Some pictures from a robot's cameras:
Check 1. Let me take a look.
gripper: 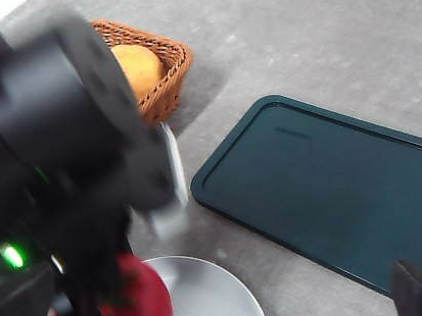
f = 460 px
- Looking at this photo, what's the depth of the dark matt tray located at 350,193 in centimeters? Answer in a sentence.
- The dark matt tray located at 350,193 has a depth from the camera of 42.3 cm.
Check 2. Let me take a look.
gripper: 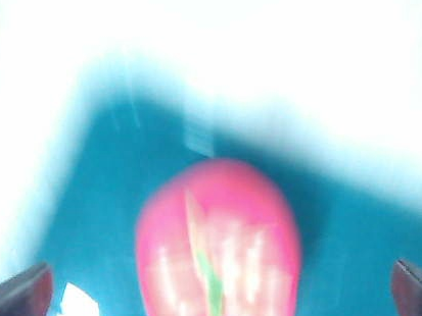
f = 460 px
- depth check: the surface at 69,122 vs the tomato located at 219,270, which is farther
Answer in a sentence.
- Out of the surface at 69,122 and the tomato located at 219,270, the one further from the camera is the surface at 69,122.
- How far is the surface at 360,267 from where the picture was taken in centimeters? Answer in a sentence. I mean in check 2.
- Seen from the camera, the surface at 360,267 lies at a depth of 24.8 cm.
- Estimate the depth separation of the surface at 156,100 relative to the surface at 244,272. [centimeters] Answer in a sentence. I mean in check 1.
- Along the depth axis, the surface at 156,100 lies beyond the surface at 244,272 by 8.2 cm.
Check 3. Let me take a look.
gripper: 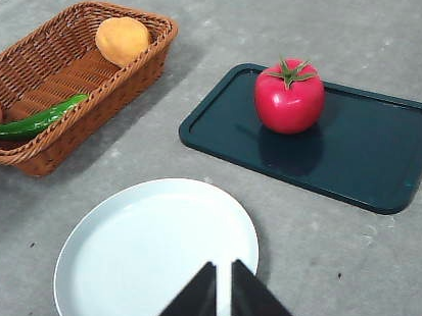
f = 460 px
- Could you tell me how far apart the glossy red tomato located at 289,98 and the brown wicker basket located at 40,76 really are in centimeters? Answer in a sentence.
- In the real scene, the glossy red tomato located at 289,98 and the brown wicker basket located at 40,76 are separated by 36.6 cm, point to point.
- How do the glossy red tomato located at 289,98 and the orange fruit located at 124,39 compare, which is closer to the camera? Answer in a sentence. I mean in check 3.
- Depth-wise, of the glossy red tomato located at 289,98 and the orange fruit located at 124,39, the nearer is the glossy red tomato.
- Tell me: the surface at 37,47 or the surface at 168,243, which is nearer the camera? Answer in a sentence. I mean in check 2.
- In the depth comparison of the surface at 37,47 and the surface at 168,243, the closer one is the surface at 168,243.
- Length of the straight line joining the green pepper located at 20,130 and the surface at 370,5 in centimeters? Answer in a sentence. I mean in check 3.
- As the crow flies, the green pepper located at 20,130 to the surface at 370,5 is 51.3 cm.
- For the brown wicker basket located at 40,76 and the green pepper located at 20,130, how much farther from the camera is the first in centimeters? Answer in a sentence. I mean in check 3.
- From the viewpoint, the brown wicker basket located at 40,76 is farther than the green pepper located at 20,130 by approximately 11.1 cm.
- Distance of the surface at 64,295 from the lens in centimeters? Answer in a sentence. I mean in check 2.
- The surface at 64,295 lies at roughly 25.9 cm from the camera.
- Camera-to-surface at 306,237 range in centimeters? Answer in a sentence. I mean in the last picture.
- Along the camera's viewing axis, the surface at 306,237 is 42.5 cm out.
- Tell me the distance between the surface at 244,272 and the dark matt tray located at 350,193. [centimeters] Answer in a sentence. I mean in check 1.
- Measured in 3D, the distance from the surface at 244,272 to the dark matt tray located at 350,193 is 12.3 cm.
